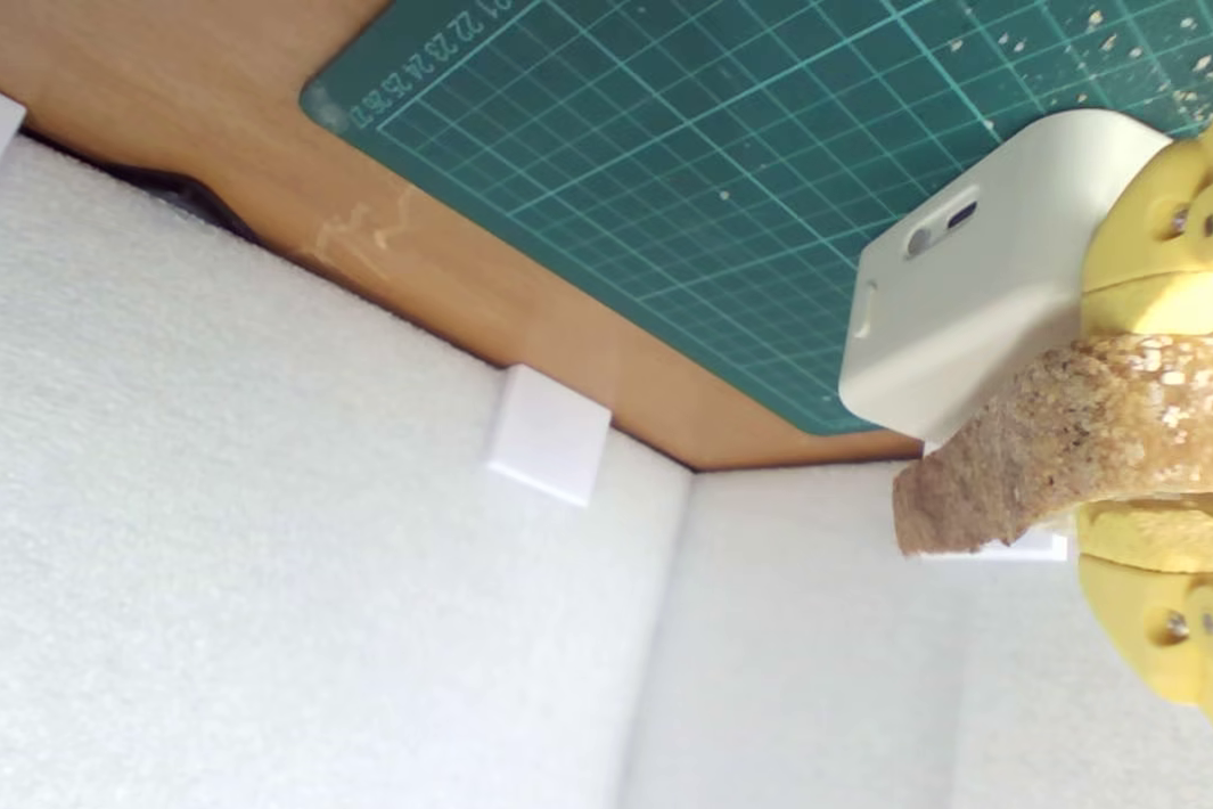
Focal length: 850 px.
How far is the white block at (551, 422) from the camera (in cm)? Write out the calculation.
Physical size ≈ 6.3 cm
Opposite edges: (531, 484), (564, 386)
Size in the image = √((564 − 531)² + (484 − 386)²) = 103 px
Depth = focal length × physical size / size in the image = 850 × 6.3 / 103 = 52.0 cm
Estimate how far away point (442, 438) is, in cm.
47.3
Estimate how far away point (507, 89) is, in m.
0.277
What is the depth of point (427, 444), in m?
0.467
